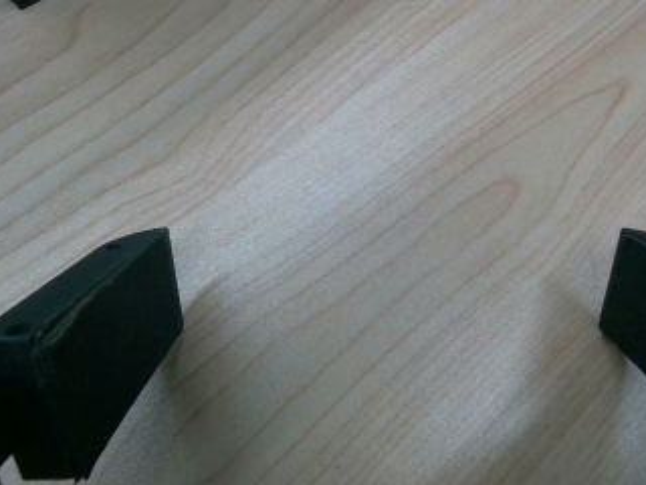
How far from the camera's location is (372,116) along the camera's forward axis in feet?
0.337

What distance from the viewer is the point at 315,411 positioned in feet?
0.253

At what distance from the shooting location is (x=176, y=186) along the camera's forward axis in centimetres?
9.7

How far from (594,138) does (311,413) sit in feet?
0.287

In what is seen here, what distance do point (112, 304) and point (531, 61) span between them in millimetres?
109

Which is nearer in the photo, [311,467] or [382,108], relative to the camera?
[311,467]

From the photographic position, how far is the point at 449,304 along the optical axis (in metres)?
0.084

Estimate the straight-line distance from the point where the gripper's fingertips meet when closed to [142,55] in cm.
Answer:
8.4

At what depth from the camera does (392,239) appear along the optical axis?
3.54 inches

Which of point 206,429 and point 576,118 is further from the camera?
point 576,118

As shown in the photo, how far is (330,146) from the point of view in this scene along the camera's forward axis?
0.100 m

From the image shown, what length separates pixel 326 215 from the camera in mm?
93

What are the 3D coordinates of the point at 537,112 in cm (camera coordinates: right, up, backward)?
(5.2, 3.1, -10.1)

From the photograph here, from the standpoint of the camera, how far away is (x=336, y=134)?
0.101m

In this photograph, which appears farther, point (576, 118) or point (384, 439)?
point (576, 118)

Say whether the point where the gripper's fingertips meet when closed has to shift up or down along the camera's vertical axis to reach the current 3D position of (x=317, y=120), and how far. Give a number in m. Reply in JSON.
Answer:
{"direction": "up", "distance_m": 0.035}

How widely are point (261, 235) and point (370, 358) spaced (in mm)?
33

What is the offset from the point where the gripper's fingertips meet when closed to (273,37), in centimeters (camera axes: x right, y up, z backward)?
(-3.1, 6.0, -0.2)

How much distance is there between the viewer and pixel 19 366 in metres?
0.052

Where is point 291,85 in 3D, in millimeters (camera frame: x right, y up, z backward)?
(-7, 38, -107)

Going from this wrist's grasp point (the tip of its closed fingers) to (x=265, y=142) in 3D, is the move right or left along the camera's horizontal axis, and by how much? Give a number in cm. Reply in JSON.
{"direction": "left", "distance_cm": 3.2}

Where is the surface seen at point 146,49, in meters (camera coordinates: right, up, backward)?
(-0.045, 0.049, -0.114)

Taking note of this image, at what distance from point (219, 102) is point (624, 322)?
0.096 meters

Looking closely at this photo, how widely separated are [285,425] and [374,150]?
0.060 metres
